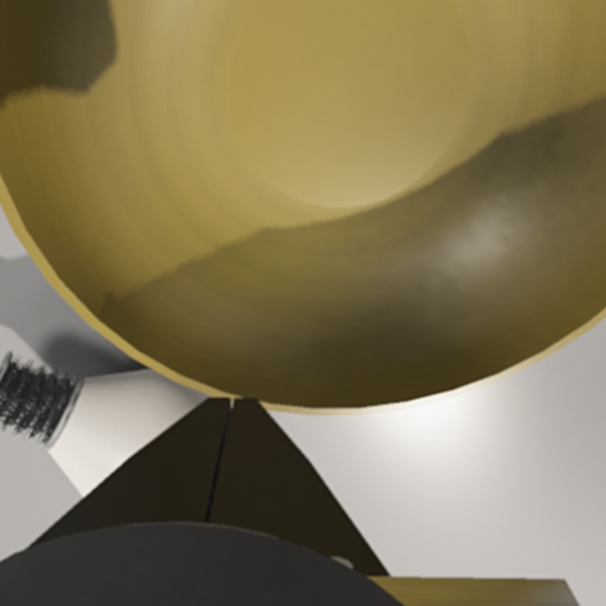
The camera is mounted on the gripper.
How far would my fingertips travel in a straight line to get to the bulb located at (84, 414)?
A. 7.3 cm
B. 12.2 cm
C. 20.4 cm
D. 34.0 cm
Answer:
A
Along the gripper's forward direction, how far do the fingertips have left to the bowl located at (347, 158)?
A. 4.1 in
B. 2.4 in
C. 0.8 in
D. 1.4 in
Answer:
B
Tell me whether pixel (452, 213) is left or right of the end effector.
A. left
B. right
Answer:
B
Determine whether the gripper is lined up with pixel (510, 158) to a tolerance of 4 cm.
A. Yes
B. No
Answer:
B
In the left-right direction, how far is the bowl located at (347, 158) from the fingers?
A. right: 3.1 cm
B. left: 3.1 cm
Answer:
A
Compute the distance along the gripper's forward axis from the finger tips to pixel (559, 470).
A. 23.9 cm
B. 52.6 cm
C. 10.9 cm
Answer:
C
